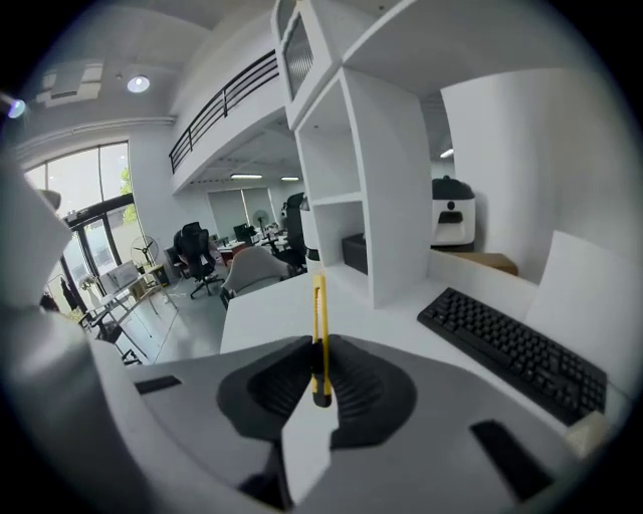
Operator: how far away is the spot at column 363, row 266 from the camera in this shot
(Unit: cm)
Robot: 45.5cm
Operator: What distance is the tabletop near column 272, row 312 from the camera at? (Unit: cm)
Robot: 38.7cm
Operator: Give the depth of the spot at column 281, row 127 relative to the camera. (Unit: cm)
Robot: 214.3cm
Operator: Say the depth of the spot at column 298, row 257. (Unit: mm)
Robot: 1746mm
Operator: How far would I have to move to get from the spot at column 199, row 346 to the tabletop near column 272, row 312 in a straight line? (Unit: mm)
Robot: 1629mm
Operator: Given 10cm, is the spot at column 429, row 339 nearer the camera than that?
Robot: No
